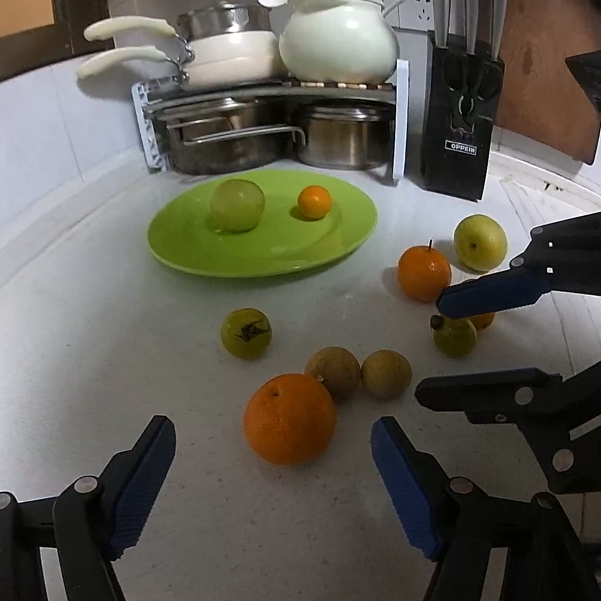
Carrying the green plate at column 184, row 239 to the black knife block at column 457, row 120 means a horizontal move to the right in the frame.
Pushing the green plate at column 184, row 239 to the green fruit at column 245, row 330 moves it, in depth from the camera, closer
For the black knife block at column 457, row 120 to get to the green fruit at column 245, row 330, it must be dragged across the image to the left.
